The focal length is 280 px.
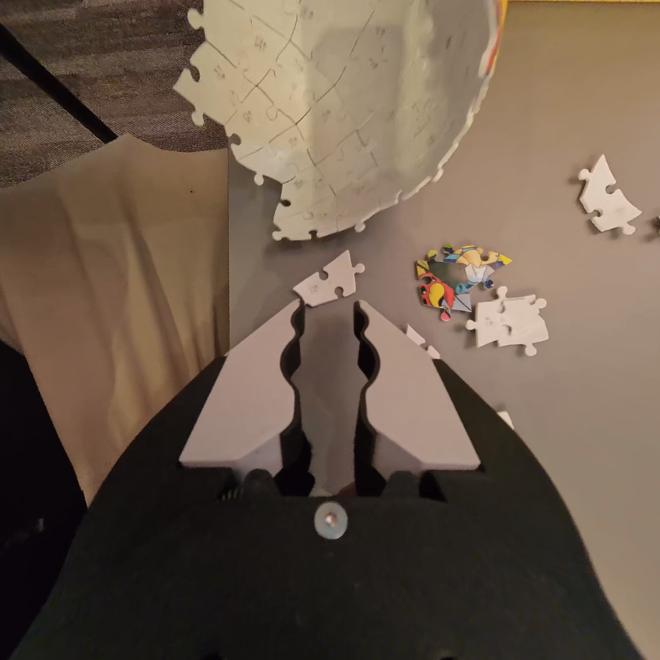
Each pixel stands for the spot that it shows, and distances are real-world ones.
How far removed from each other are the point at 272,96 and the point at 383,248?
0.333 ft

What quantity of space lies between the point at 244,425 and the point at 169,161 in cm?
24.2

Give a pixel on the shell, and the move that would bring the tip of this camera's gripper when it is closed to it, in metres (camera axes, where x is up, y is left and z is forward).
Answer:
(339,107), offset (0.108, -0.005, 0.001)

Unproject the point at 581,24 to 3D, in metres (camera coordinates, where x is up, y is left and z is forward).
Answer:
(0.189, -0.155, 0.171)

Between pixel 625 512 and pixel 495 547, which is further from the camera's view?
pixel 625 512

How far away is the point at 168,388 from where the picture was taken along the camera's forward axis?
17.7 centimetres

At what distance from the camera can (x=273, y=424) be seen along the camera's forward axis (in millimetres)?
71

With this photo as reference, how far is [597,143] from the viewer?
166 millimetres

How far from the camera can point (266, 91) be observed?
0.483ft

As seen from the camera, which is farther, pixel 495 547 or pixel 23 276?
pixel 23 276

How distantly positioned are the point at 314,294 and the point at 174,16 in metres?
1.407

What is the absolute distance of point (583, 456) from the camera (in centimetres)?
15.4

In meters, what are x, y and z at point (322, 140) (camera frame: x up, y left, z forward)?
(0.111, 0.004, 0.163)

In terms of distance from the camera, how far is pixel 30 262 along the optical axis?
18.6 centimetres

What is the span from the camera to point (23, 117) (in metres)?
0.962

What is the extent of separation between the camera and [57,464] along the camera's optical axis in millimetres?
160

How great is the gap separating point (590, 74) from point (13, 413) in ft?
1.293

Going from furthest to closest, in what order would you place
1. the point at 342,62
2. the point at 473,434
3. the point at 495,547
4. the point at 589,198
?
the point at 589,198
the point at 342,62
the point at 473,434
the point at 495,547
